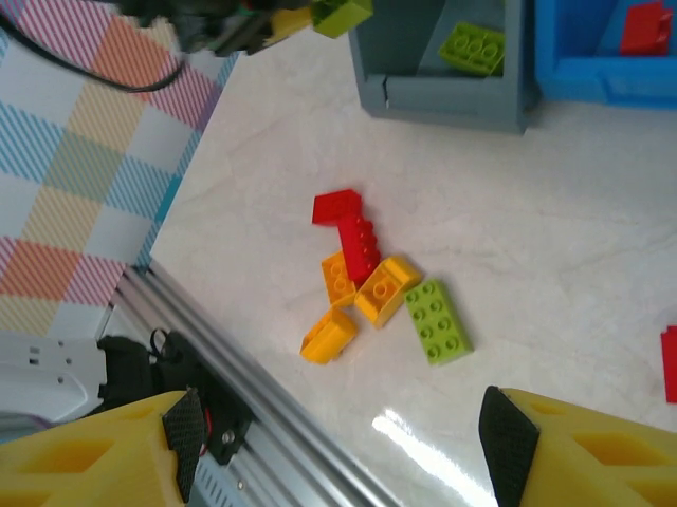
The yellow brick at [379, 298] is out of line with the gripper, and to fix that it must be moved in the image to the left.
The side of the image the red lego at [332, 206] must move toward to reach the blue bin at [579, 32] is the right.
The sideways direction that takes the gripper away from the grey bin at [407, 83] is left.
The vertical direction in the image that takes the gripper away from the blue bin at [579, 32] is down.
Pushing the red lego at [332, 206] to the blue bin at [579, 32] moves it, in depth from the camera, closer
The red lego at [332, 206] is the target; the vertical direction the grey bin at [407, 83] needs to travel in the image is down.
